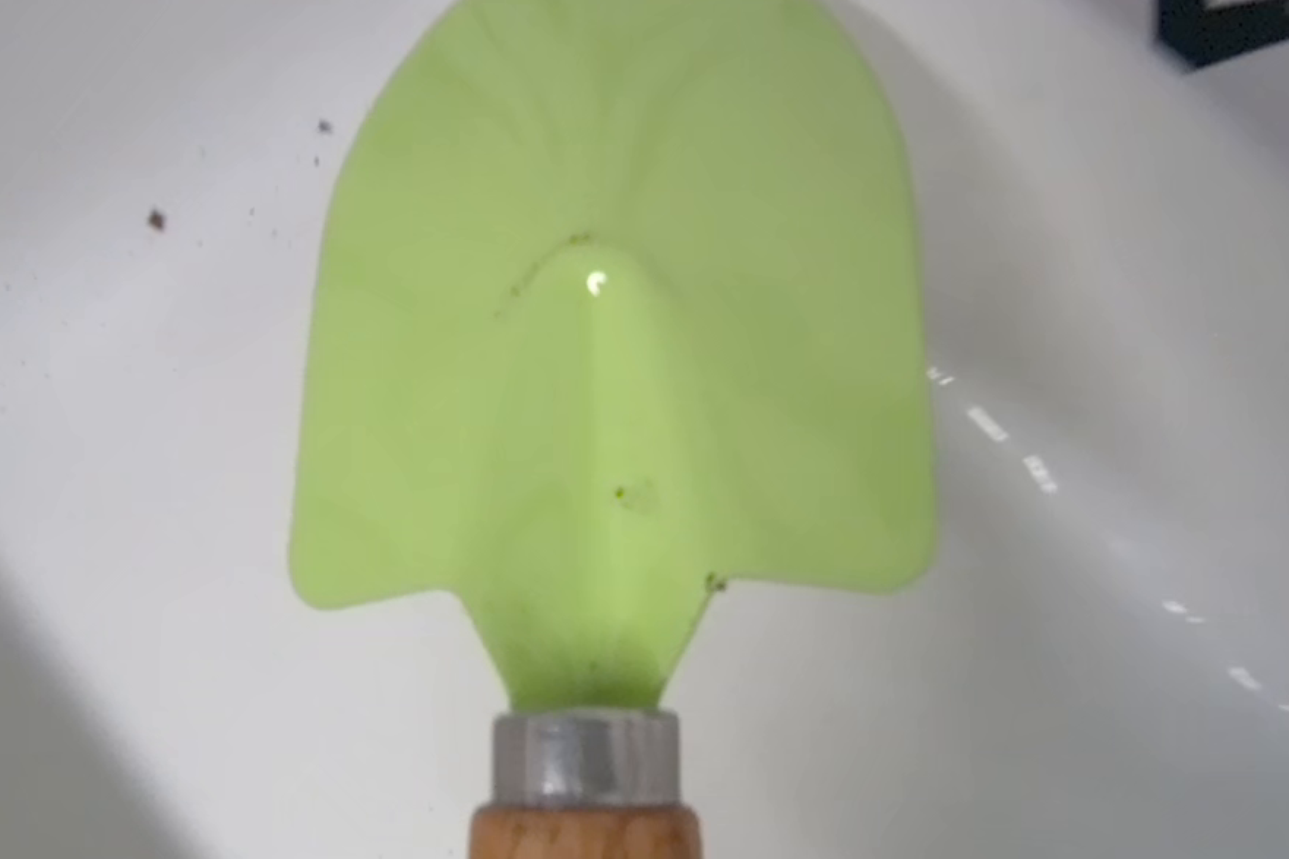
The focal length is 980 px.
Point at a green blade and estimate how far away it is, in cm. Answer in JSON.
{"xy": [612, 362], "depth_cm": 10.0}
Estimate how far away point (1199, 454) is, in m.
0.169
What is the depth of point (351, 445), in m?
0.117
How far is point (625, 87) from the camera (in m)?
0.114
